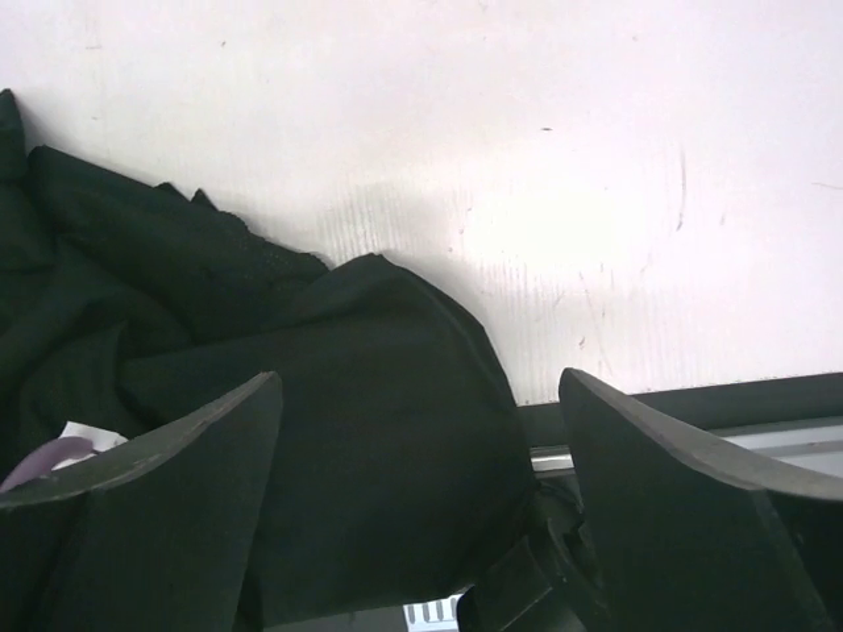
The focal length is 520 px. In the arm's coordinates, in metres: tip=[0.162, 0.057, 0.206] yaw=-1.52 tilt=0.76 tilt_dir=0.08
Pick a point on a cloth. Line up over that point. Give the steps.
Cloth: pixel (145, 303)
Going straight down, the gripper lands at: (428, 317)
Gap right in the picture ≈ -0.183 m
Gap up in the picture ≈ 0.008 m
Picture right, in the arm's axes = (cos(yaw), sin(yaw)) = (cos(-1.52), sin(-1.52)) = (0.051, -0.999)
Picture up, in the arm's axes = (-sin(yaw), cos(yaw)) = (0.999, 0.051)
Move = gap right · picture right + gap up · picture up = -0.183 · (0.051, -0.999) + 0.008 · (0.999, 0.051) = (-0.001, 0.183) m
New position = tip + move = (0.162, 0.057) + (-0.001, 0.183) = (0.161, 0.240) m
Distance to move = √((-0.001)² + 0.183²) = 0.183 m
Already lined up (within 0.02 m)? 0.183 ≥ 0.02, so no
